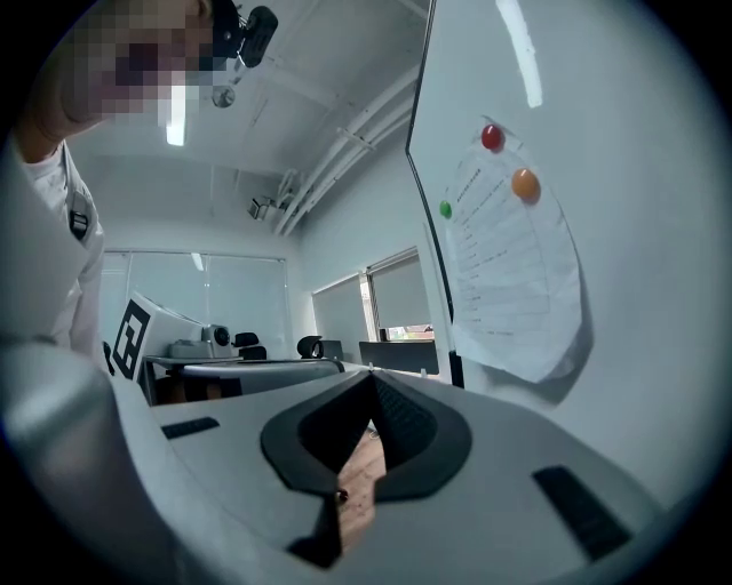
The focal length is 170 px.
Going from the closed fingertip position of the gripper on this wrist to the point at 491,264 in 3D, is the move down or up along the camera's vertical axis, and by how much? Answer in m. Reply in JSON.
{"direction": "up", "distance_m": 0.083}

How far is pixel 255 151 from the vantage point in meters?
1.747

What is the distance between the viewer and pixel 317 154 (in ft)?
6.483

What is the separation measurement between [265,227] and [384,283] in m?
2.176

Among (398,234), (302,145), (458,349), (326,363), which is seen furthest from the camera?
(302,145)

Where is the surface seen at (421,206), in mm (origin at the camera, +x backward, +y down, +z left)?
(-1272, -639, -404)

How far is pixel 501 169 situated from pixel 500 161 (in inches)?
0.39

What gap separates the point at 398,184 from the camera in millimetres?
1413

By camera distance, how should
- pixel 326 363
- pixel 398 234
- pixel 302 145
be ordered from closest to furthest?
pixel 326 363, pixel 398 234, pixel 302 145

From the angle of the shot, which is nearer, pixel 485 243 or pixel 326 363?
pixel 326 363

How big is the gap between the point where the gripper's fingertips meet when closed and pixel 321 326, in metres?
2.584

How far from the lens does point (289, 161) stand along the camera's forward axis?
6.744 ft

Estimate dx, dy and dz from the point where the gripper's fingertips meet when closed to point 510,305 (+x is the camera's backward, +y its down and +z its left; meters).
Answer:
(-0.062, -0.031, -0.169)

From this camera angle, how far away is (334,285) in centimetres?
226.1

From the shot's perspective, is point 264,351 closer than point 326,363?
No

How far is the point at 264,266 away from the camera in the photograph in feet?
7.825

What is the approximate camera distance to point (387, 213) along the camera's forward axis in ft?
5.004

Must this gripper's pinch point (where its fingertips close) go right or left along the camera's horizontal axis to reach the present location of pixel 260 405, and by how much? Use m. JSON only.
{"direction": "left", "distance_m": 0.035}

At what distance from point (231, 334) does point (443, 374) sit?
2492 millimetres

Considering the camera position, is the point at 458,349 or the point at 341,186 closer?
the point at 458,349

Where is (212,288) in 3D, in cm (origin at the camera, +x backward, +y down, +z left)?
(-184.4, 2.3, 211.4)

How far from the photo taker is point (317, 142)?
5.947 feet

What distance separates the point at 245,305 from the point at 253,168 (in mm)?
2047

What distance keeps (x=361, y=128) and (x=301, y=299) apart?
7.877 feet

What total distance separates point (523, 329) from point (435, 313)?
105.1 centimetres

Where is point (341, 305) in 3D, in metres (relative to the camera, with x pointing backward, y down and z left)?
(-2.173, 0.240, 0.368)

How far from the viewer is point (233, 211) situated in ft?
7.047
